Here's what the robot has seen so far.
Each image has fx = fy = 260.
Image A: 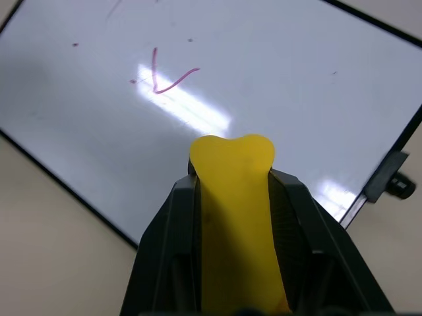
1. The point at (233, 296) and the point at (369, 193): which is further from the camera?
The point at (369, 193), by depth.
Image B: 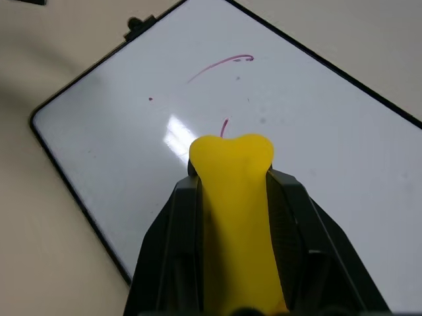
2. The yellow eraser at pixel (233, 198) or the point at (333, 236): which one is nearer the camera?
I'd say the point at (333, 236).
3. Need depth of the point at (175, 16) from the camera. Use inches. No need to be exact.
Close to 9 inches.
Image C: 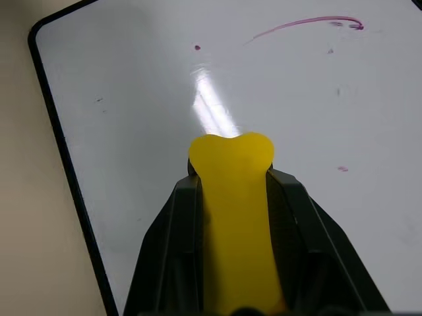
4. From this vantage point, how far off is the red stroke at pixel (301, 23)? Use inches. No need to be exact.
The depth is 7 inches.
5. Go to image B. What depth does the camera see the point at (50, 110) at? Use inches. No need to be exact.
Around 9 inches.
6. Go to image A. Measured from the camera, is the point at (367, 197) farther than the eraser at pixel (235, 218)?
Yes.
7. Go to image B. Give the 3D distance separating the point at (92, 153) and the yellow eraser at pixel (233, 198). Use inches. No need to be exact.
About 6 inches.
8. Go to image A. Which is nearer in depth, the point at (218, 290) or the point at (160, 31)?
The point at (218, 290), I think.
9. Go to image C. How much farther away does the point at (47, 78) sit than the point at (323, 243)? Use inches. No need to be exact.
Around 4 inches deeper.
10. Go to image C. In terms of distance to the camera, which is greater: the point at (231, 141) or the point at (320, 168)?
My answer is the point at (320, 168).
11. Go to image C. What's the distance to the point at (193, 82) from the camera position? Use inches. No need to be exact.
6 inches.
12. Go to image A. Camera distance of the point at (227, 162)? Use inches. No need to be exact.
Roughly 4 inches.
